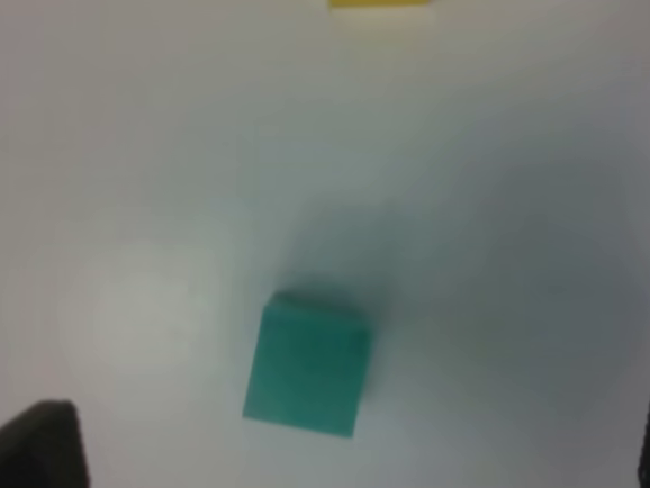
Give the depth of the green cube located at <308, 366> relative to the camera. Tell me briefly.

Roughly 0.237 metres.

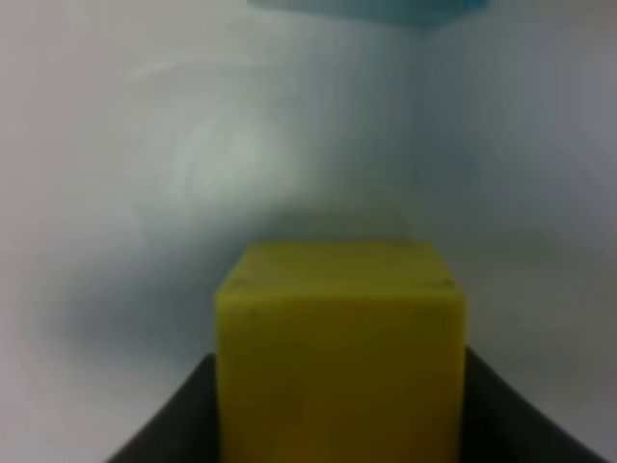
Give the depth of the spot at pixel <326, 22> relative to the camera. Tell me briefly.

Roughly 0.128 metres.

